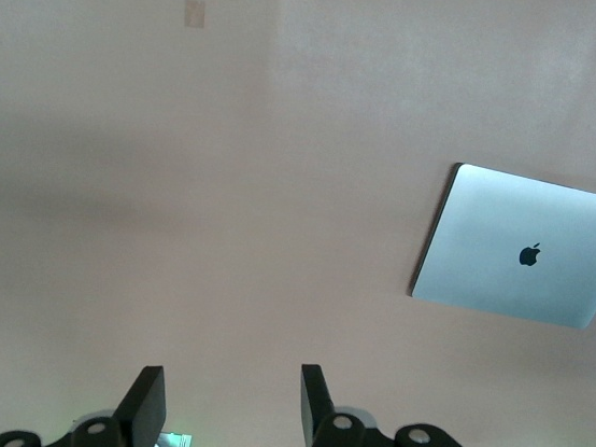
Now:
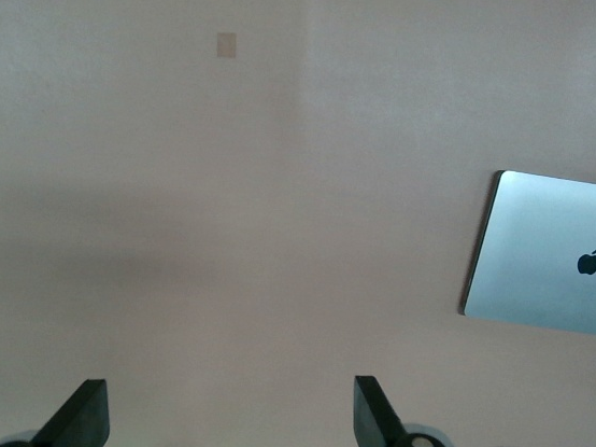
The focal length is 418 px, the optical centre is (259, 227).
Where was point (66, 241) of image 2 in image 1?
[23, 206]
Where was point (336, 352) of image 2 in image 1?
[289, 325]
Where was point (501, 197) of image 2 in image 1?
[457, 189]
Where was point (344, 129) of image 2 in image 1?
[311, 111]
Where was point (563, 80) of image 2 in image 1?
[527, 78]
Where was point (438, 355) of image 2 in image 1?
[384, 332]
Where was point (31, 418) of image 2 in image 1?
out of view
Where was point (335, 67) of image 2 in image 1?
[305, 46]
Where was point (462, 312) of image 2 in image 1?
[410, 294]
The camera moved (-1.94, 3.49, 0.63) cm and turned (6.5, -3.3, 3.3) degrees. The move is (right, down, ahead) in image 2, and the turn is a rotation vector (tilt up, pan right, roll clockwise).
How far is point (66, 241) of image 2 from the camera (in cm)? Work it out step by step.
Same point in image 1: (23, 206)
Lens distortion: small
Corrected for the turn = (23, 206) rotated by (-6.5, 3.3, -3.3) degrees = (54, 266)
Parallax in y = 266 - 241 = 25 px
Pixels from centre = 266 - 227 = 39 px
Depth = (focal length × move down - pixels from centre × move ahead) / parallax = (418 × 3.49 - 39 × 0.63) / 25 = (1458.82 - 24.57) / 25 = 1434.25 / 25 = 57.4 cm
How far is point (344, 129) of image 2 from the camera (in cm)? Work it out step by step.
Same point in image 1: (311, 111)
Lens distortion: small
Corrected for the turn = (311, 111) rotated by (-6.5, 3.3, -3.3) degrees = (329, 157)
Parallax in y = 157 - 129 = 28 px
Pixels from centre = 157 - 227 = -70 px
Depth = (focal length × move down - pixels from centre × move ahead) / parallax = (418 × 3.49 - (-70) × 0.63) / 28 = (1458.82 - (-44.1)) / 28 = 1502.92 / 28 = 53.7 cm
